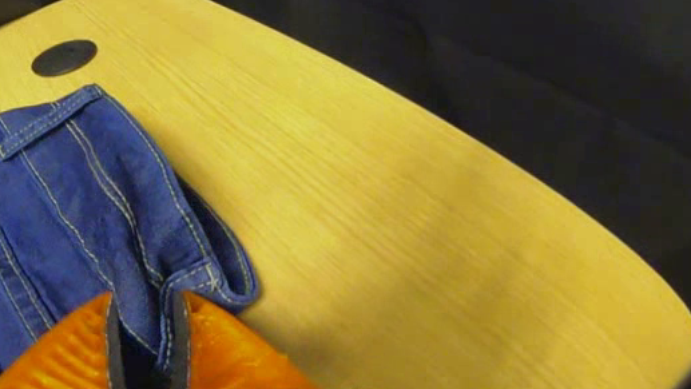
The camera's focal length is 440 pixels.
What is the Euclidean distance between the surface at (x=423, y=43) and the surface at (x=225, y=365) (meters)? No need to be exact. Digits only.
0.60
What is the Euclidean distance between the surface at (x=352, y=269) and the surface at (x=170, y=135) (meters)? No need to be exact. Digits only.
0.14
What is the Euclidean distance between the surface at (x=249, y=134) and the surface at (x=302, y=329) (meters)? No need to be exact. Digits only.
0.13
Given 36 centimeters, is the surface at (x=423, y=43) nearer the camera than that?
No
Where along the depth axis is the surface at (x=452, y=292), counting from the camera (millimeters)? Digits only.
190
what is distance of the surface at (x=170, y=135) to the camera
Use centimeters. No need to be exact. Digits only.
23
